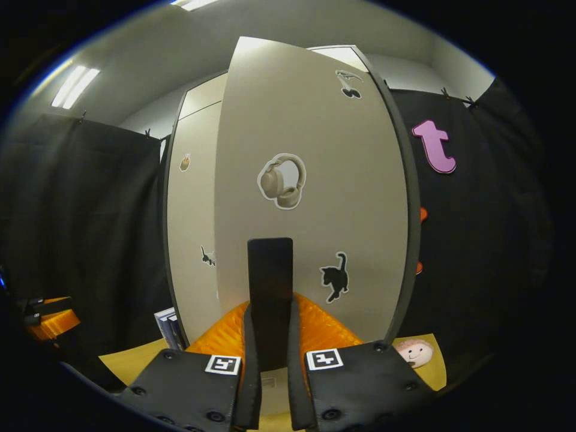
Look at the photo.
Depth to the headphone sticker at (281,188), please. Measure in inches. 7.4 inches
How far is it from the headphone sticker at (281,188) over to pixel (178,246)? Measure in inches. 13.7 inches
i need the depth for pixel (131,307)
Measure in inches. 31.3 inches
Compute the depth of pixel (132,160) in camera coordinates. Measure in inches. 34.8 inches
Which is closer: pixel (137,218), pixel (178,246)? pixel (178,246)
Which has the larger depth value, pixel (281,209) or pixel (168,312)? pixel (168,312)
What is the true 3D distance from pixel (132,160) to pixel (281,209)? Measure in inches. 50.0 inches
